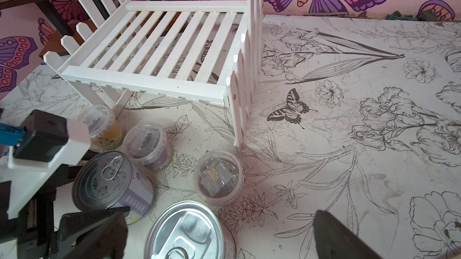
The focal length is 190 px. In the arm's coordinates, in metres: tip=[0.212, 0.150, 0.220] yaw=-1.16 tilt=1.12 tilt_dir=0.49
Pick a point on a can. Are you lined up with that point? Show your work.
Can: pixel (111, 184)
Spot straight below the gripper: (247, 254)
Error right in the picture ≈ -0.159 m
Error up in the picture ≈ 0.063 m
Picture right, in the arm's axes = (cos(yaw), sin(yaw)) = (cos(-1.16), sin(-1.16)) = (0.399, -0.917)
Picture up, in the arm's axes = (-sin(yaw), cos(yaw)) = (0.917, 0.399)
Move = error right × picture right + error up × picture up = -0.159 × (0.399, -0.917) + 0.063 × (0.917, 0.399) = (-0.006, 0.171) m
Goal = tip + move = (0.212, 0.150) + (-0.006, 0.171) = (0.206, 0.321) m
Distance to move = √((-0.006)² + 0.171²) = 0.171 m
Lined up (within 0.02 m)? 0.171 ≥ 0.02, so no
